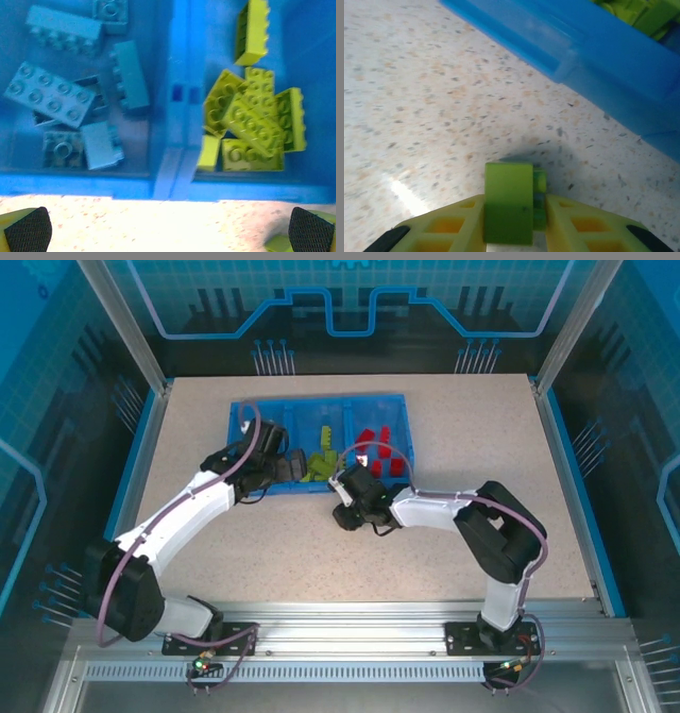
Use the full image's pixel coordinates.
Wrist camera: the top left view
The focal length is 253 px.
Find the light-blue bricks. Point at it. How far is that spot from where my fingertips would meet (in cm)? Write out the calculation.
Where the fingertips would meet: at (170, 222), depth ≈ 9.3 cm
Light-blue bricks: at (57, 95), depth ≈ 19.8 cm
Ahead = object depth − fingertip depth = 19.8 − 9.3 = 10.5 cm
Right of the fingertips ≈ -8.7 cm
Down from the fingertips ≈ -6.2 cm
Total distance = √(ahead² + right² + down²) = √(10.5² + (-8.7)² + (-6.2)²) = 15.0 cm
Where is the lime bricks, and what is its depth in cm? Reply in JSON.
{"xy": [254, 120], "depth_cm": 24.2}
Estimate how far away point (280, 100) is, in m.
0.269
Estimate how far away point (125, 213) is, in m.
0.237
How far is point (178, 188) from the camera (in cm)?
17.5
